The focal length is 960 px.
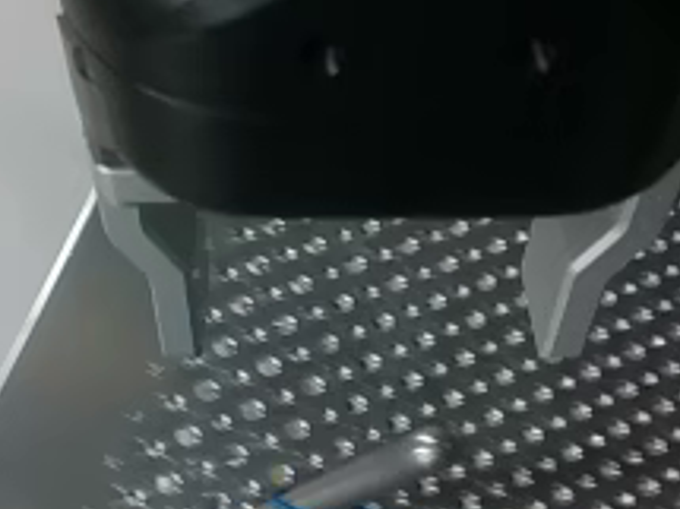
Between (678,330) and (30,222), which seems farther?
(678,330)

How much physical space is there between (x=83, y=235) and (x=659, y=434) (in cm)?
27.2

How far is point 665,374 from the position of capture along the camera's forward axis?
0.457 meters

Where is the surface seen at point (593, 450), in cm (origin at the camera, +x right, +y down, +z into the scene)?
(11.2, 8.7, 42.8)

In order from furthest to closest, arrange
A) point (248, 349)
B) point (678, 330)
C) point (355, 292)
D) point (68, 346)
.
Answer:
point (678, 330)
point (355, 292)
point (248, 349)
point (68, 346)

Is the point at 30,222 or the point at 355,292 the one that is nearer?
the point at 30,222

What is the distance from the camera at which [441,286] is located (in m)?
0.432

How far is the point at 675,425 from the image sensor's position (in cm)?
44.9

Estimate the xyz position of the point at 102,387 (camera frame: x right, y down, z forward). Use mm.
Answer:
(-91, 51, 364)

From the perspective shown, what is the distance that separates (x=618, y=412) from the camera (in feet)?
1.444

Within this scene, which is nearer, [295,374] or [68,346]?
[68,346]

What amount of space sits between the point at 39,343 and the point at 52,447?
0.133 feet

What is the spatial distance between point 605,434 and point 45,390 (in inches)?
9.62

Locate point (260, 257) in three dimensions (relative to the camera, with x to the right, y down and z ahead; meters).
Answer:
(-0.034, 0.001, 0.407)

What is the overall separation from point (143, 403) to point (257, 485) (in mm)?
55

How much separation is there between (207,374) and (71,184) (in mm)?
97

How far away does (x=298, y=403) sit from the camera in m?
0.389

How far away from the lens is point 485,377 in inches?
16.64

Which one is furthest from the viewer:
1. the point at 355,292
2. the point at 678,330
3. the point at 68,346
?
the point at 678,330

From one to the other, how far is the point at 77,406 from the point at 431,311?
15.9 cm

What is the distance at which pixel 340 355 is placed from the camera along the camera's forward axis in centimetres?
40.2

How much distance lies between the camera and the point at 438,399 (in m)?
0.411

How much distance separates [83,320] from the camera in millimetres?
371
